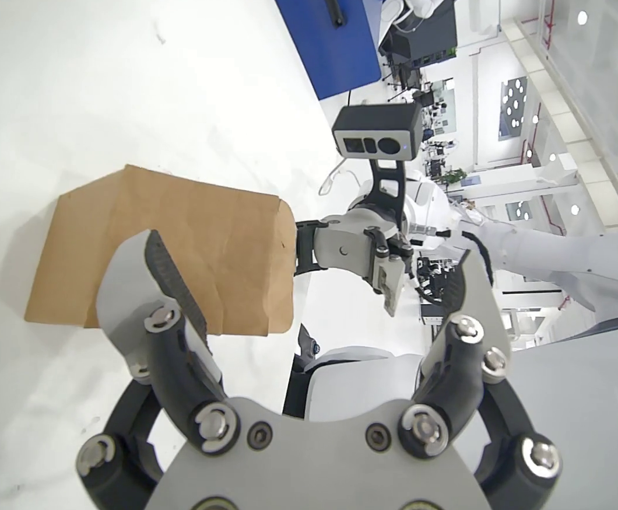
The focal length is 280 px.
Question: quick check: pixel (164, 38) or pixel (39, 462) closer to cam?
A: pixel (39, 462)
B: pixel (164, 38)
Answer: A

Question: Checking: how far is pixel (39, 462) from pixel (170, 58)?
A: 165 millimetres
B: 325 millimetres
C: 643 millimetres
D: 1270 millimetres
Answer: B

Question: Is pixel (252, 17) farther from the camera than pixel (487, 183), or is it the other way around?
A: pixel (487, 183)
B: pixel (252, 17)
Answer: A

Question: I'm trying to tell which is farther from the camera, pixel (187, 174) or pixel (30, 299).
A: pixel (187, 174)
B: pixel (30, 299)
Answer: A

